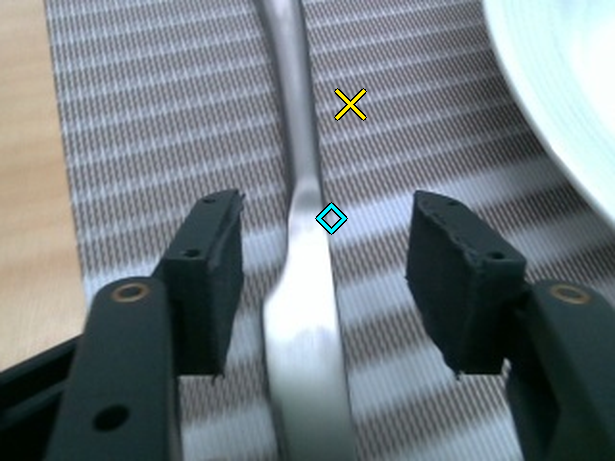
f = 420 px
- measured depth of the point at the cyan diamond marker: 12.7 cm
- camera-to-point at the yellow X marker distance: 14.5 cm
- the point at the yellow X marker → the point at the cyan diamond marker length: 4.4 cm
